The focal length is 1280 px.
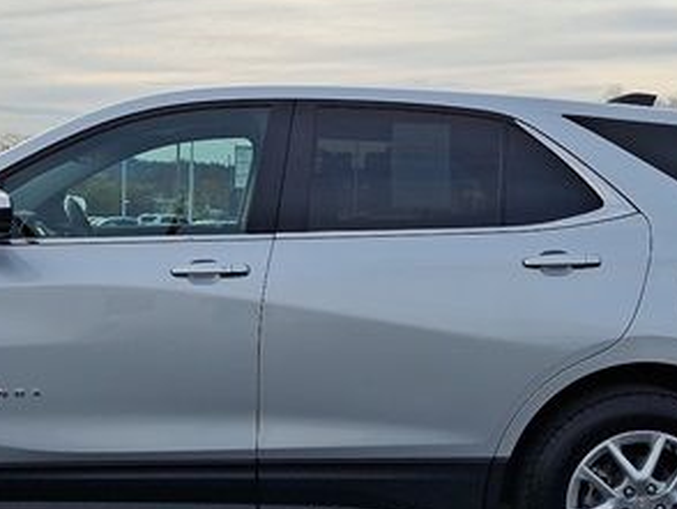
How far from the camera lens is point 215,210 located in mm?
4394

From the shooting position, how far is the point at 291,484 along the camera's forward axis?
14.1ft

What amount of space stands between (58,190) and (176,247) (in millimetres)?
477

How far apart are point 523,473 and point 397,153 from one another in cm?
119

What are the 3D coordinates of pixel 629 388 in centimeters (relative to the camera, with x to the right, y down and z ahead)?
(98, 45, 441)

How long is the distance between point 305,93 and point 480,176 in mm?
683

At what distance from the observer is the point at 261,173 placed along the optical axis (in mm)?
4443

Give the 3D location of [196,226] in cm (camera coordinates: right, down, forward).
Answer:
(-49, -10, 437)

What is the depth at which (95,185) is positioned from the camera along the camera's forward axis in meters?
4.44

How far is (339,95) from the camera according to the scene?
15.0 ft

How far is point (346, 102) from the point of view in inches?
179

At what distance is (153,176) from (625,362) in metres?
1.72

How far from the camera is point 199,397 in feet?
14.0

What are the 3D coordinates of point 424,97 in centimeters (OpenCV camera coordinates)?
(30, -55, 459)

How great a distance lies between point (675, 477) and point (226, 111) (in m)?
1.98

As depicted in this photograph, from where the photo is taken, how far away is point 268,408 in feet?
14.0

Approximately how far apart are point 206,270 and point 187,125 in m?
0.57

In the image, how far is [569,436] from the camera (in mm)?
4332
